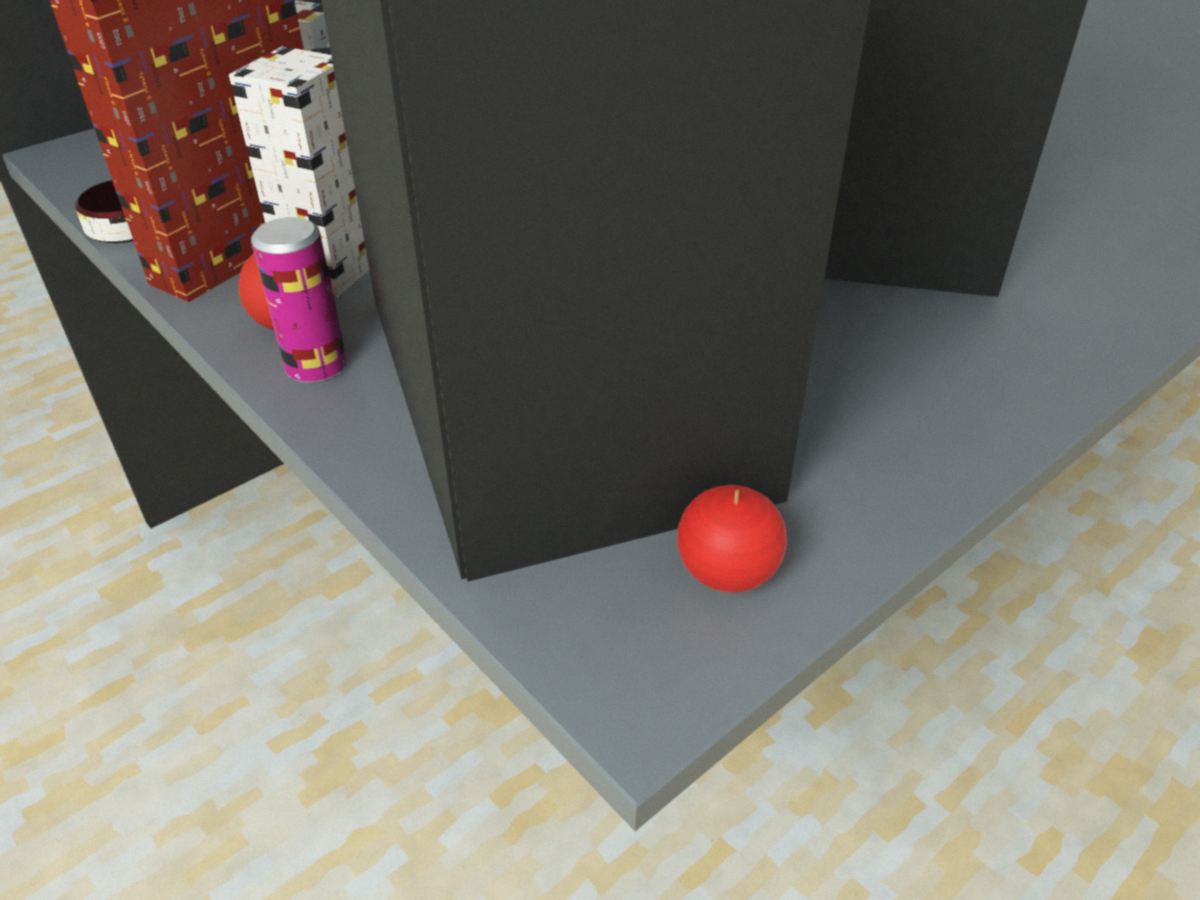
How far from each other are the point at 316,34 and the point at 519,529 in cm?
69.7

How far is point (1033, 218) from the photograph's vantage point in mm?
1081

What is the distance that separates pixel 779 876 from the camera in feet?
3.901

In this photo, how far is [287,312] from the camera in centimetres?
81.6

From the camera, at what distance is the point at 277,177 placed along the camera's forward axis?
907mm

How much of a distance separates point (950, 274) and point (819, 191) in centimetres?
42.3

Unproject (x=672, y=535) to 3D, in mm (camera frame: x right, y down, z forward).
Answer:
(52, 62, 732)

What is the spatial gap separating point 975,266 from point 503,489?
54.3cm

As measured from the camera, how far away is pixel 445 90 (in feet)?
1.569

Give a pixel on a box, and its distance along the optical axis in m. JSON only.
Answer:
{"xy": [302, 152], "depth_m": 0.876}

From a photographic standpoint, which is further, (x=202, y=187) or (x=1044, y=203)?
(x=1044, y=203)

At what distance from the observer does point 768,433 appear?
70.3cm

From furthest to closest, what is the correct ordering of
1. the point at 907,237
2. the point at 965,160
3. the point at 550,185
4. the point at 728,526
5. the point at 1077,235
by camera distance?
the point at 1077,235
the point at 907,237
the point at 965,160
the point at 728,526
the point at 550,185

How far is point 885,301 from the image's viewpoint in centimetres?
96.1

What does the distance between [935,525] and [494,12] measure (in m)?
0.476

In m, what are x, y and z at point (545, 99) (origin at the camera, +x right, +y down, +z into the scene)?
(-0.027, -0.172, 0.497)

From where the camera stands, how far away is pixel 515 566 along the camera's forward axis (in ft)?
2.313

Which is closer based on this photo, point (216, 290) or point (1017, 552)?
point (216, 290)
